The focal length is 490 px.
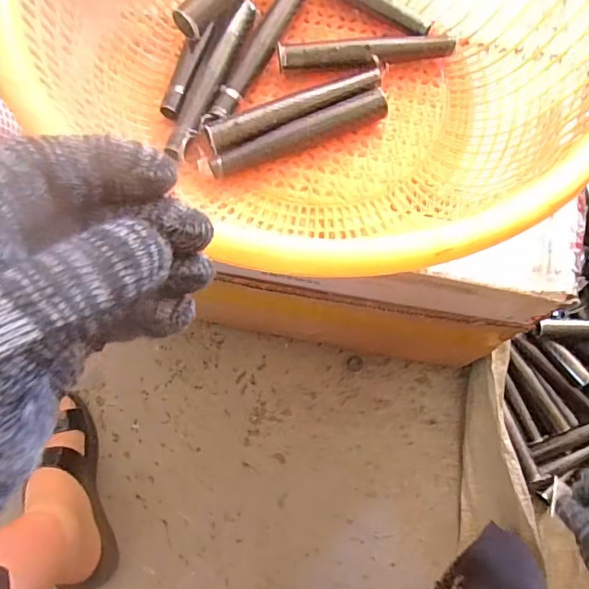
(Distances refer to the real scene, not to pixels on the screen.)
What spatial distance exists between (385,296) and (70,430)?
0.407m

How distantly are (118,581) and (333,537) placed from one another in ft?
0.867

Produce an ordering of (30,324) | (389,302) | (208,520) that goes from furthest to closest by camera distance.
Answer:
(208,520), (389,302), (30,324)

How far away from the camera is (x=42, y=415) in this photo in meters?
0.168

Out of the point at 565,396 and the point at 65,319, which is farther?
the point at 565,396

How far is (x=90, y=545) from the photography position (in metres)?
0.532

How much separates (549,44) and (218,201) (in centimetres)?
28.4

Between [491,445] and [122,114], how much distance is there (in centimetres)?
51.9

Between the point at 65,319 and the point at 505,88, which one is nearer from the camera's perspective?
the point at 65,319

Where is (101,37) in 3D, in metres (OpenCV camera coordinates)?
(-0.145, -0.193, 0.390)

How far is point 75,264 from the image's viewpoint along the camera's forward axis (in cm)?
13.1

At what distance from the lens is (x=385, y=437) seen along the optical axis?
62.5 cm

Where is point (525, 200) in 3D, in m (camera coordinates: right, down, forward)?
(0.123, -0.050, 0.257)

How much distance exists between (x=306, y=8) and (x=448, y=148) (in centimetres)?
17.8

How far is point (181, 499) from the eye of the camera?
0.613m

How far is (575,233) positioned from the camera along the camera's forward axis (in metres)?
0.384

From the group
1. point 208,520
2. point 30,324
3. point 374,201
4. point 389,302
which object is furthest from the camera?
point 208,520

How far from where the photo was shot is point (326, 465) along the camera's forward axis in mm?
618

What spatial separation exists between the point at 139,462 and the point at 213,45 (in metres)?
0.484

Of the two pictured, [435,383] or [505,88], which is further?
[435,383]

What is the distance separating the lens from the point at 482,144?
40.9 centimetres

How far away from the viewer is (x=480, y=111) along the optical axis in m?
0.422

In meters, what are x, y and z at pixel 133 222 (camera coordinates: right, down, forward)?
(-0.045, -0.020, 0.142)
